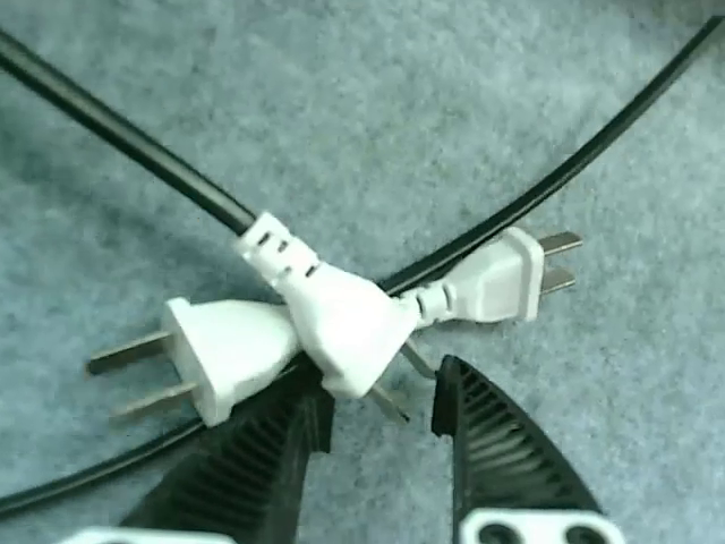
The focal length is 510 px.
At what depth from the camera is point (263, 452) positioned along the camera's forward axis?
96 millimetres

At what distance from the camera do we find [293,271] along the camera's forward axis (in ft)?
0.397

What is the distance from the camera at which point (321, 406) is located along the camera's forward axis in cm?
12.2

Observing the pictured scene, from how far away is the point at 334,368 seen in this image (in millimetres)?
123

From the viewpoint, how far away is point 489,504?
81mm

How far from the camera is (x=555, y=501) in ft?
0.270

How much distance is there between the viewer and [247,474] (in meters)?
0.090

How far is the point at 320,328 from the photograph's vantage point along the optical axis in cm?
12.1
